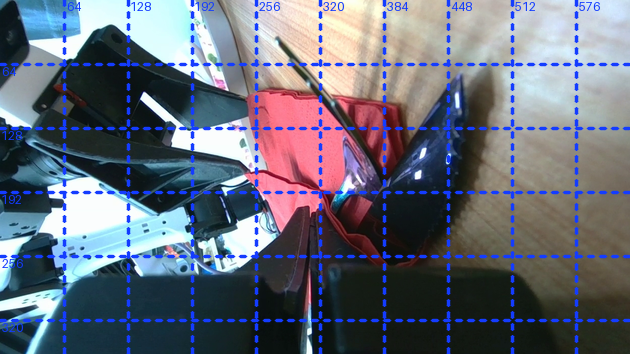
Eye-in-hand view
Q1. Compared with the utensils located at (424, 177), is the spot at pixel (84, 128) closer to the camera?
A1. No

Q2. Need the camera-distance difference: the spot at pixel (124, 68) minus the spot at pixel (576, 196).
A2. 0.201 m

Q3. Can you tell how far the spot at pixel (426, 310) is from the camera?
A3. 0.032 m

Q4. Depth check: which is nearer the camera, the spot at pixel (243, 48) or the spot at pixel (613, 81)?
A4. The spot at pixel (613, 81)

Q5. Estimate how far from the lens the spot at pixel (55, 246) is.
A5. 0.481 m

